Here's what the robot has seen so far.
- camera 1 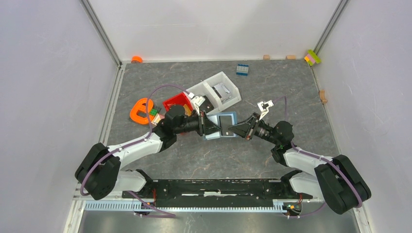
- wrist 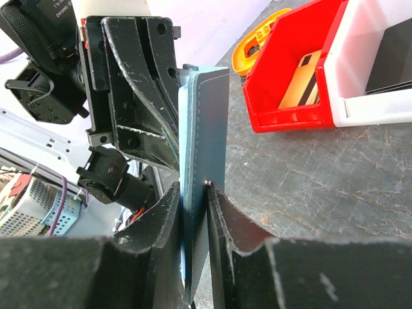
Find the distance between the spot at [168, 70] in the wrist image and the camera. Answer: 0.204 m.
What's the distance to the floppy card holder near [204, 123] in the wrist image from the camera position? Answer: 0.122 m.
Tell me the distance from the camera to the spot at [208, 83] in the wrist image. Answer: 0.119 m.
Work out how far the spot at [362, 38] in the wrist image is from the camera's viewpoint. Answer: 0.322 m.
